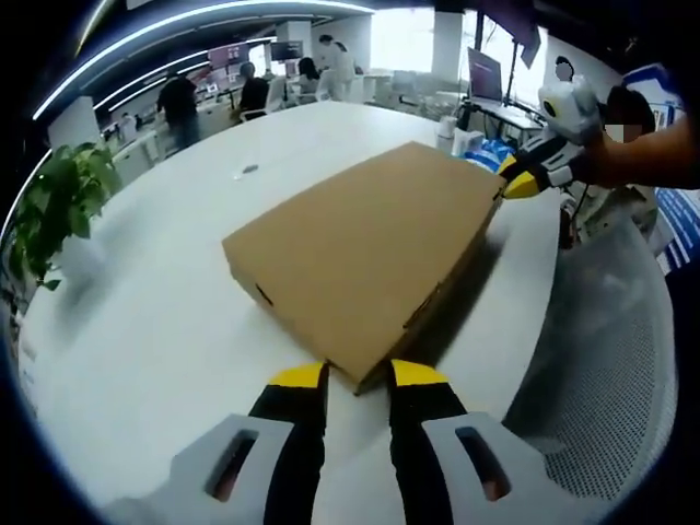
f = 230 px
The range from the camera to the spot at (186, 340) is 7.7 inches.
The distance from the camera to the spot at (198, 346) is 7.7 inches.
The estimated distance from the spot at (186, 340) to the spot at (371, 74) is 189.9 inches.
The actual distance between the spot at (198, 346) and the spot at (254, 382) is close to 3.2 inches.
